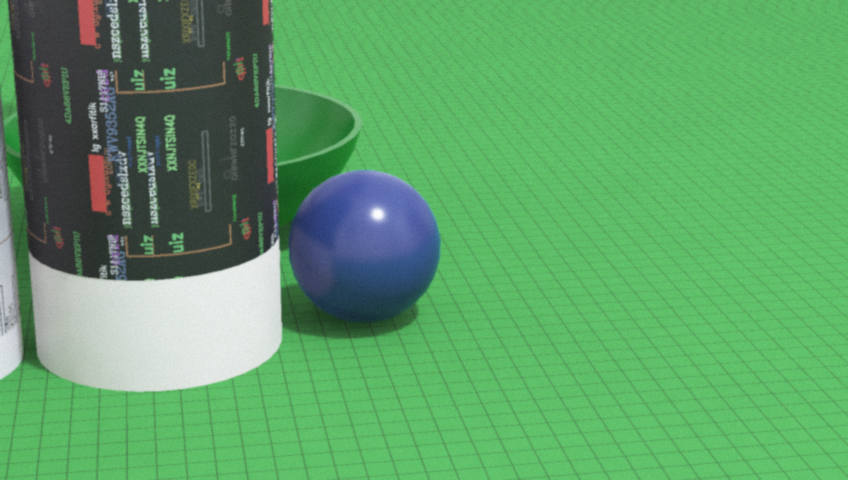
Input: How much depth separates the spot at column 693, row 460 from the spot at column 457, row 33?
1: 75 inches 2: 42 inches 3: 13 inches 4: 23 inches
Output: 4
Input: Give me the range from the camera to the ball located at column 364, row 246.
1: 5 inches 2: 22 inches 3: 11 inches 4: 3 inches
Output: 2
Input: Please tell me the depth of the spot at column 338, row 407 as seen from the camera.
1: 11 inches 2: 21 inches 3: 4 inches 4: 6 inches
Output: 2
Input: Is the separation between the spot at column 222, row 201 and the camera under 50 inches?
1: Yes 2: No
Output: 1
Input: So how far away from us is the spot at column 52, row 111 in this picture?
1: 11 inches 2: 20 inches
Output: 2
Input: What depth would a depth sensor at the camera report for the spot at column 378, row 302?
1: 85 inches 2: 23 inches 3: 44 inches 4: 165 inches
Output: 2
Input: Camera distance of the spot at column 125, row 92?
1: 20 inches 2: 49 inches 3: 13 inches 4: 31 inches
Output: 1
